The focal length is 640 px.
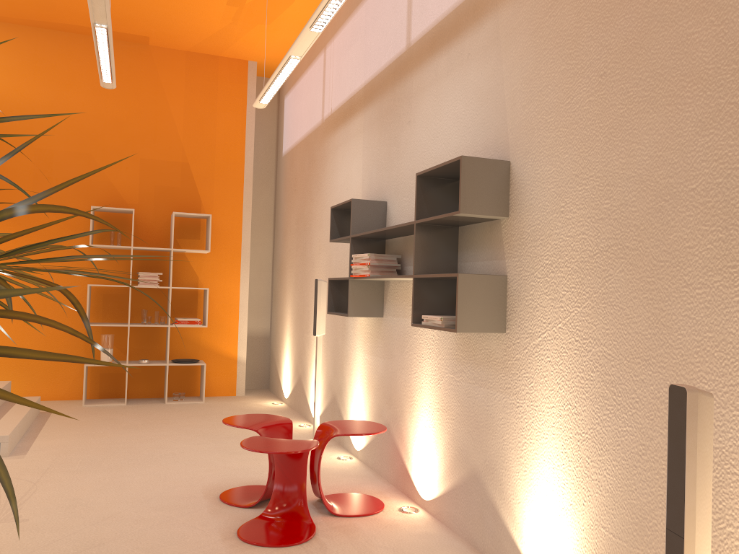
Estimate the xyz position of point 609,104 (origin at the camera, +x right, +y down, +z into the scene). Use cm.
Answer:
(87, -63, 233)

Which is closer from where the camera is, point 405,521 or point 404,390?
point 405,521

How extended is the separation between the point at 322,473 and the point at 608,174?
2845 millimetres

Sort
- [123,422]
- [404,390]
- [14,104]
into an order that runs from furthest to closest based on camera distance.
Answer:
[14,104] → [123,422] → [404,390]

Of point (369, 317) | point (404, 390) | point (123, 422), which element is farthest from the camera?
point (123, 422)

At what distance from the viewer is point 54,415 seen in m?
5.90

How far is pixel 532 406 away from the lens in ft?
8.87

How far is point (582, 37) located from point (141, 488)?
3.40m

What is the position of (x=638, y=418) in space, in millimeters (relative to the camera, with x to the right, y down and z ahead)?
(900, 472, 2142)

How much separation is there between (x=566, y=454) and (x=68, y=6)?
6.07 meters

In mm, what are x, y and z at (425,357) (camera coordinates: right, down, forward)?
(323, 465, 3695)

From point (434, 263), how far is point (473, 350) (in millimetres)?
494

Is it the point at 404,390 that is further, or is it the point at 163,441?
the point at 163,441

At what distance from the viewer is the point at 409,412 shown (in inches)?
152

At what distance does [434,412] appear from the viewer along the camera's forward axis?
3.56m

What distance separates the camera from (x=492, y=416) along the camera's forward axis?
118 inches

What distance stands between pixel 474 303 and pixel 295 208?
4.24 meters

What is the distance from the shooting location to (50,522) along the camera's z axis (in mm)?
3256

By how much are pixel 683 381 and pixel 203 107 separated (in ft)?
20.8

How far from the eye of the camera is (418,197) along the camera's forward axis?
3.30 metres

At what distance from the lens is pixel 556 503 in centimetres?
253

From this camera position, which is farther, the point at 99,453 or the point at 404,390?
the point at 99,453

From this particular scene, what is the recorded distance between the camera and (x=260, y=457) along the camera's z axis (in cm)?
464
